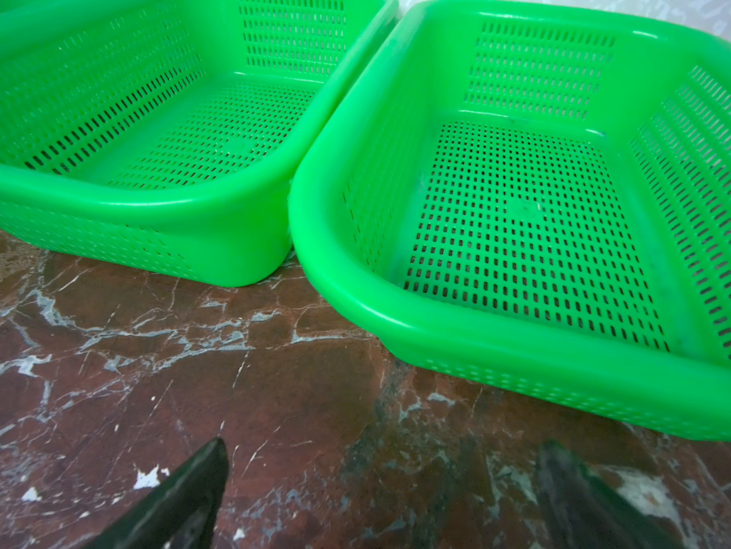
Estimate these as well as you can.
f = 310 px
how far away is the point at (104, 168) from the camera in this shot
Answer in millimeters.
291 mm

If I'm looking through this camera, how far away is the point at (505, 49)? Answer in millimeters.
317 mm

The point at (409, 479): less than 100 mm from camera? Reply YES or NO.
NO

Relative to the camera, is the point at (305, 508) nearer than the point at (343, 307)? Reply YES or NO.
NO

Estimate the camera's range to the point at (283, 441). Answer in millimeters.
159 mm

